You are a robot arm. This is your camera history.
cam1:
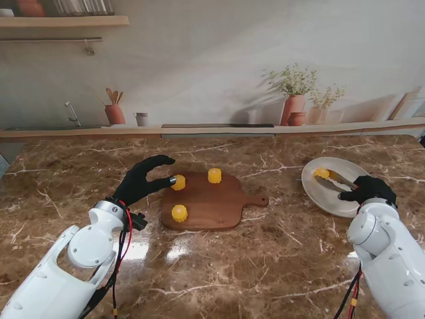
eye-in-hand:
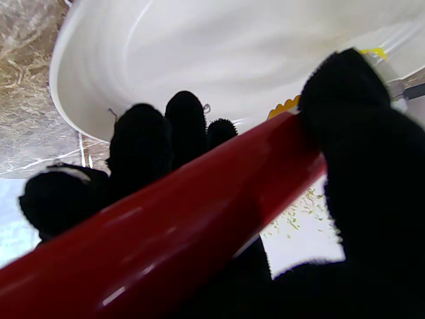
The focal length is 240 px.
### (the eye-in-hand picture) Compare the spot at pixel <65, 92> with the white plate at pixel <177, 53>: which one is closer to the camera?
the spot at pixel <65, 92>

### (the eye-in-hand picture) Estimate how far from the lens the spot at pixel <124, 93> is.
7.2 inches

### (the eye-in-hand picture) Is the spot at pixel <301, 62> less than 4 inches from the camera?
no

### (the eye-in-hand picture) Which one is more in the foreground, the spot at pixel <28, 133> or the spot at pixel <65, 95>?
the spot at pixel <65, 95>

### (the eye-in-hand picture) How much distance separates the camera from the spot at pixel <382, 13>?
6.3 inches

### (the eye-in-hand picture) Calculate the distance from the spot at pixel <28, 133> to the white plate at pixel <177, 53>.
7.4 inches

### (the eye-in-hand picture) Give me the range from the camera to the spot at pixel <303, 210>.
20.0 inches

